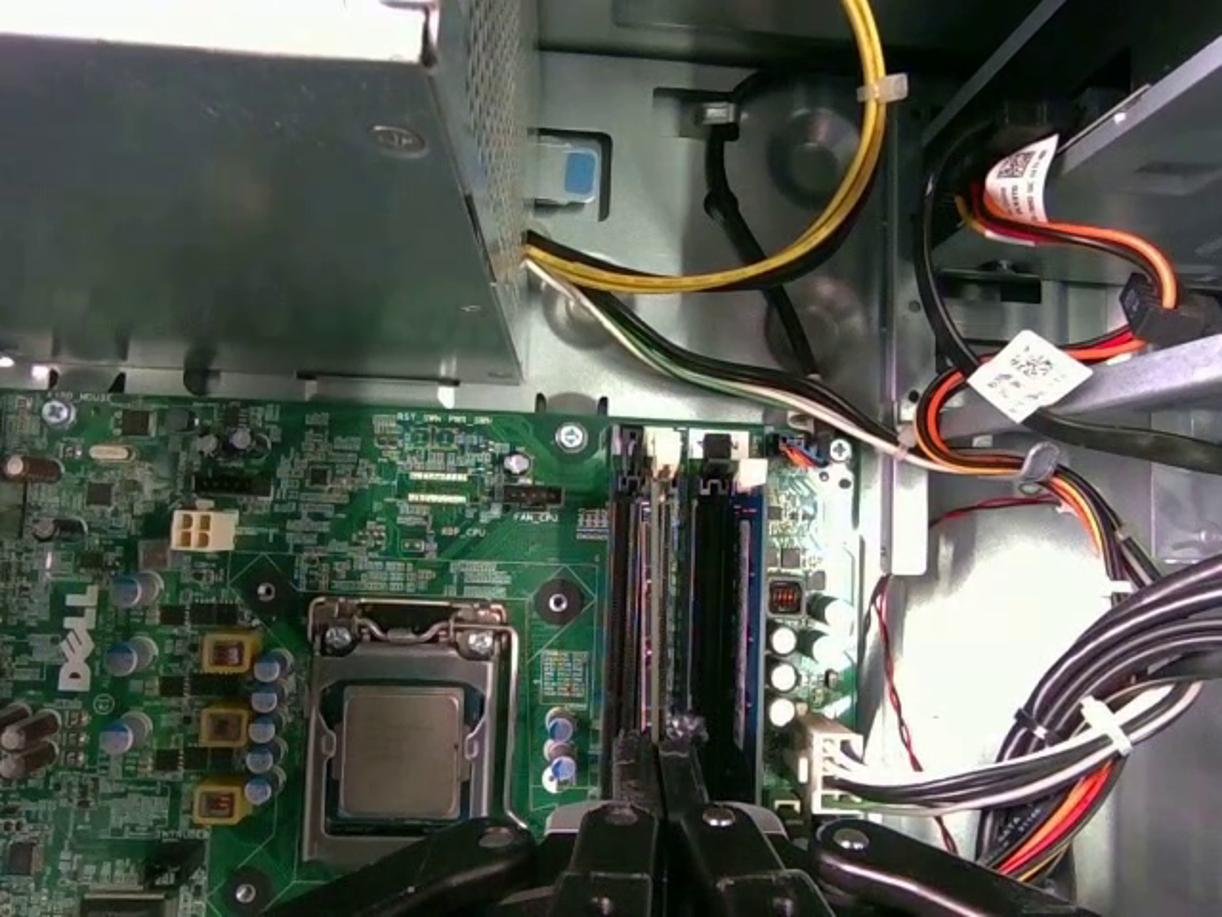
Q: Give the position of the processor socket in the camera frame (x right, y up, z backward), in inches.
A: (-2.0, -2.7, -7.4)
